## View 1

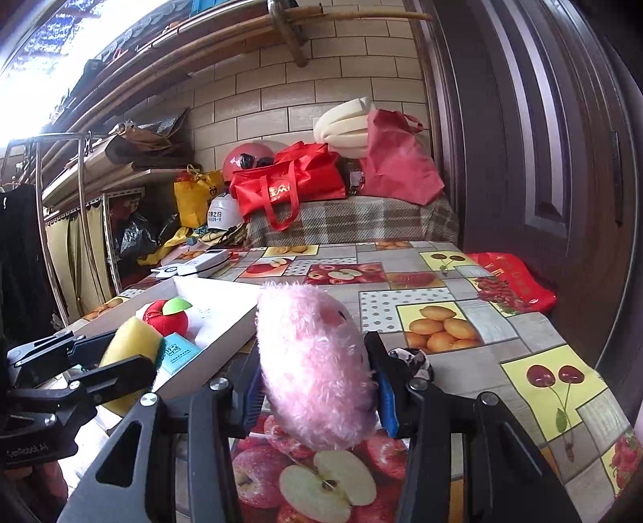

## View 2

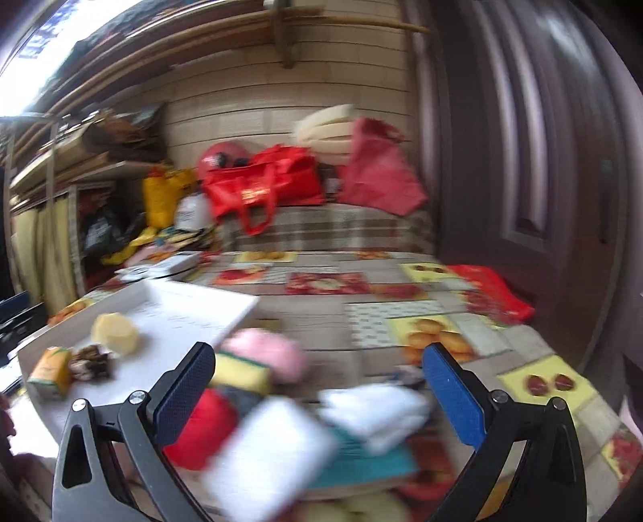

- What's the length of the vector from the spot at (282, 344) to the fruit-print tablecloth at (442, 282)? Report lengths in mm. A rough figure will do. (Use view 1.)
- 418 mm
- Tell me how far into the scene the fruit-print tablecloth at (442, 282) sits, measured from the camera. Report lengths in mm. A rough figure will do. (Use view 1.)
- 424 mm
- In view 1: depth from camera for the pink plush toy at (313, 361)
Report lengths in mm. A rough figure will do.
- 78 mm
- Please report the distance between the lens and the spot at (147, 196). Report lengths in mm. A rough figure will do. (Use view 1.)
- 1114 mm
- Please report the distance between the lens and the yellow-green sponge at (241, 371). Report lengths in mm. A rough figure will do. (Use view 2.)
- 190 mm
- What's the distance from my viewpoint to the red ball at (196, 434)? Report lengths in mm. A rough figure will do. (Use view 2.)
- 119 mm
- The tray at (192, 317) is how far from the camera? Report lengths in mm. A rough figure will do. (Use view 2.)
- 341 mm
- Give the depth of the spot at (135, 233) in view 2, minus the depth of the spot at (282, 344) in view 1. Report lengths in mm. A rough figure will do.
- 771 mm
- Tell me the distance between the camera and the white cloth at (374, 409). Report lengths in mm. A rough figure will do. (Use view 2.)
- 129 mm
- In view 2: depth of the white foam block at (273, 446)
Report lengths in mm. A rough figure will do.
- 117 mm
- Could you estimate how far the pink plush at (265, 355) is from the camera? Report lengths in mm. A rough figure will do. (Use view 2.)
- 206 mm
